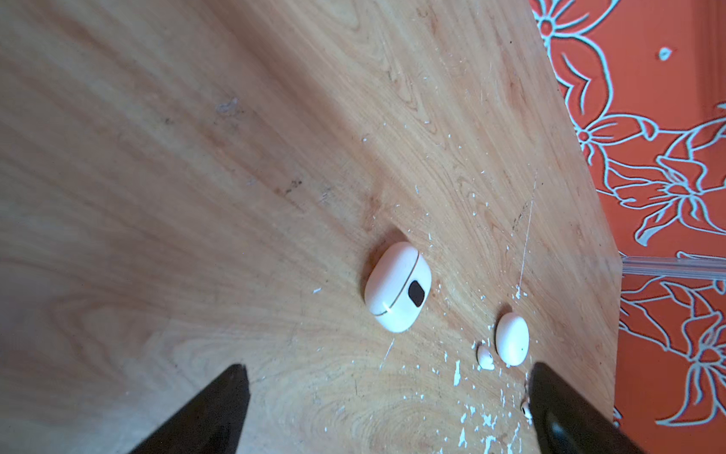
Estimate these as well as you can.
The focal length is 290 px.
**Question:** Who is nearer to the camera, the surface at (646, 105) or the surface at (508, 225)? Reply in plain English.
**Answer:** Should be the surface at (508, 225).

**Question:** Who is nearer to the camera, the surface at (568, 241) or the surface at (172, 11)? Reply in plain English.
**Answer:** Should be the surface at (172, 11).

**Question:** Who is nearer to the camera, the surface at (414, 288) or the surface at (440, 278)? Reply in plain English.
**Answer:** Should be the surface at (414, 288).

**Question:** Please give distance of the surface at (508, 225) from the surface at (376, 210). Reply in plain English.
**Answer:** approx 20.7 centimetres

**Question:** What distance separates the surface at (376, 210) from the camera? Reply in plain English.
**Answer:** Estimated at 20.9 centimetres.

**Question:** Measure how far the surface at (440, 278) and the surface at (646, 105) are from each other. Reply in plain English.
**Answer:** Around 53.0 centimetres.

